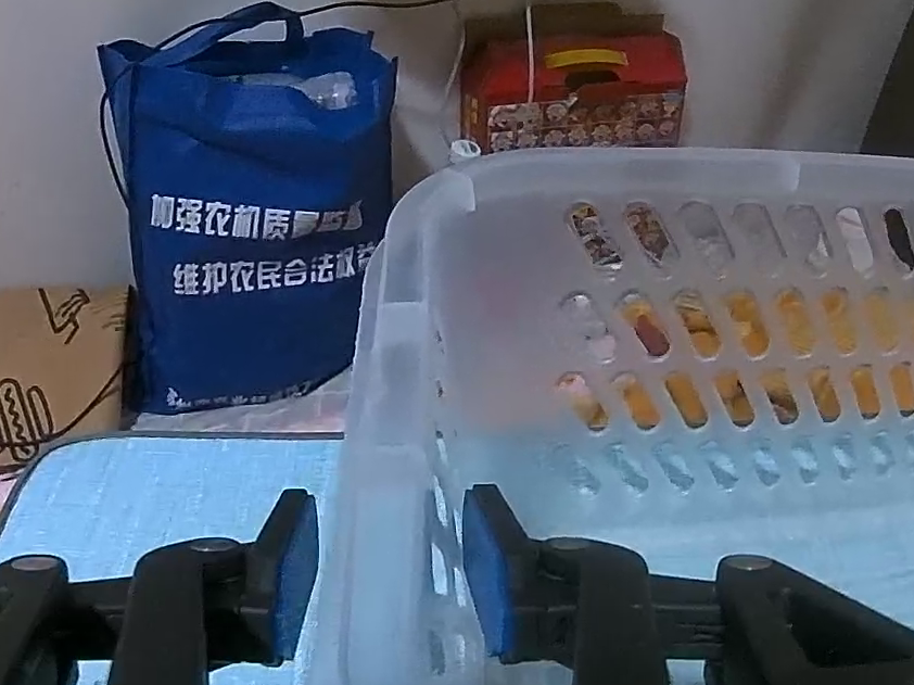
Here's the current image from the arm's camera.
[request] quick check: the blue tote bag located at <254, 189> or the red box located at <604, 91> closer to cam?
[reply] the blue tote bag
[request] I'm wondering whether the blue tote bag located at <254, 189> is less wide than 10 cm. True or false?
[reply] false
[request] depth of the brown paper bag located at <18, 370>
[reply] 75.0 cm
